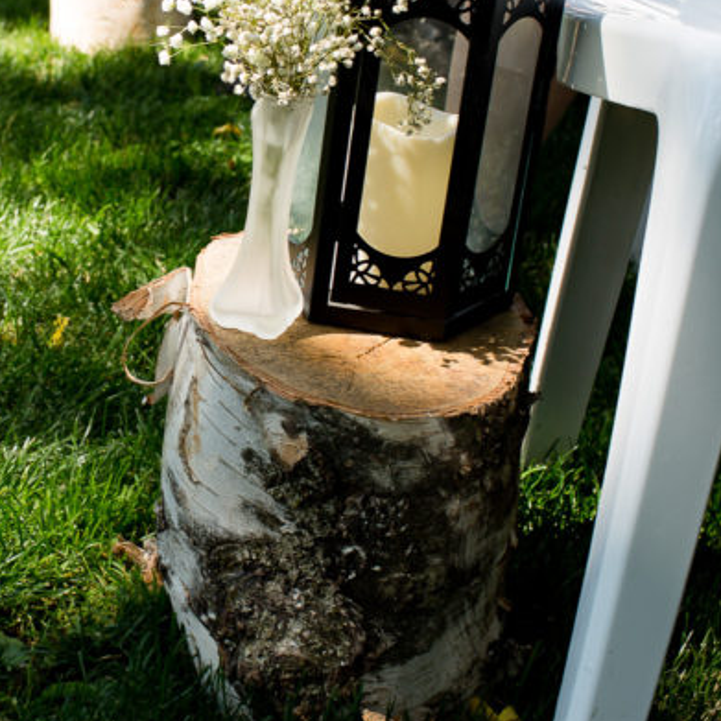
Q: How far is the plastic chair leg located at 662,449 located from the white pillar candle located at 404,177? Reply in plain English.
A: Estimated: 0.233 meters.
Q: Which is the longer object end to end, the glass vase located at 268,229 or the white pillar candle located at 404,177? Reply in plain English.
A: I'd go with the glass vase.
